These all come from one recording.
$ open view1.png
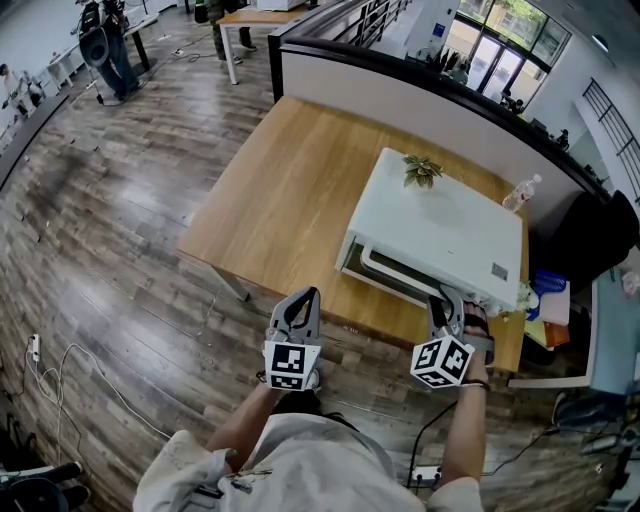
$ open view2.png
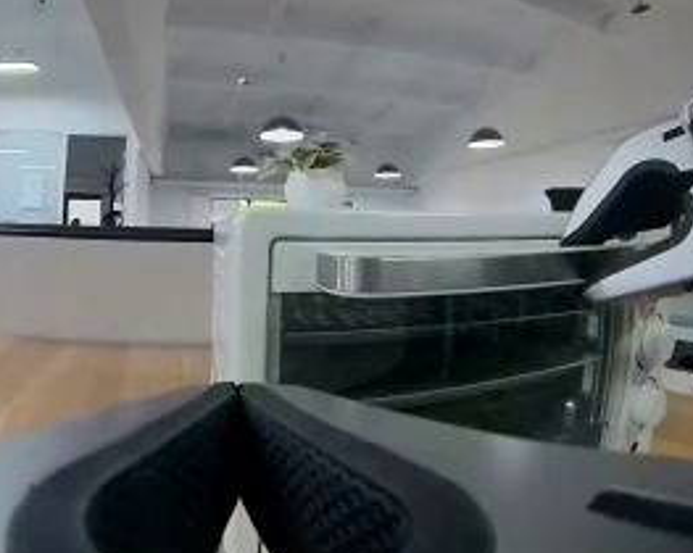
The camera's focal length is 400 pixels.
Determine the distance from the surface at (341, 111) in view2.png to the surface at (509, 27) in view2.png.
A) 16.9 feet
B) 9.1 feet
B
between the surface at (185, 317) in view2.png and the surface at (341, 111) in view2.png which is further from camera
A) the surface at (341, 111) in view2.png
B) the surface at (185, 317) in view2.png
A
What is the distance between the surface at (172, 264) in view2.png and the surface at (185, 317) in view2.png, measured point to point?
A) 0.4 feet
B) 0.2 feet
A
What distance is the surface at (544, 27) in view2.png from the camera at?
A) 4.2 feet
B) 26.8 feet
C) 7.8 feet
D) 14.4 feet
D
